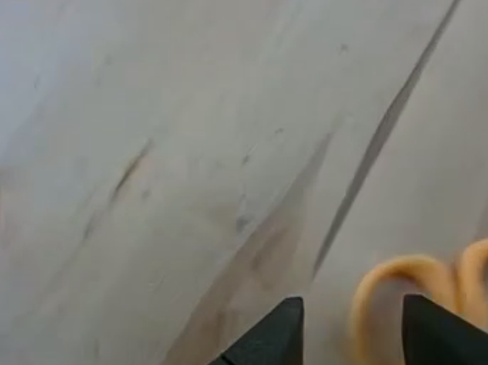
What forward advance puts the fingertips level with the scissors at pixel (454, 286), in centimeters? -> About 1.2 centimeters, forward only.
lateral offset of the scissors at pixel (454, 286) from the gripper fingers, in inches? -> Roughly 1.1 inches right for the scissors at pixel (454, 286).
